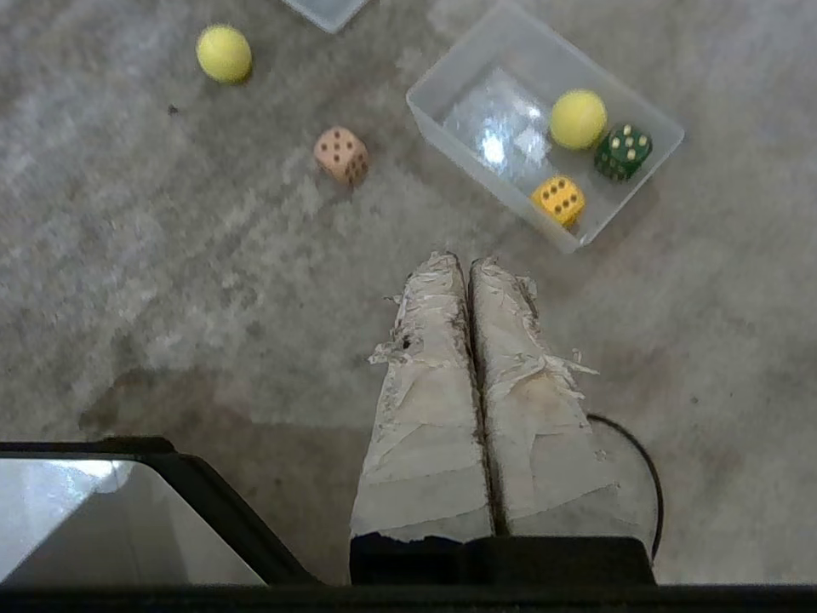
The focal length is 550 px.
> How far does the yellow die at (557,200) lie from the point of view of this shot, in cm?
61.5 cm.
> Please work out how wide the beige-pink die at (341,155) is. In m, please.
0.067 m.
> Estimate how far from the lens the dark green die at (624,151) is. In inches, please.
24.5 in.
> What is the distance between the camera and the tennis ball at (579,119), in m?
0.626 m.
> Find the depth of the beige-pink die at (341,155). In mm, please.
646 mm.
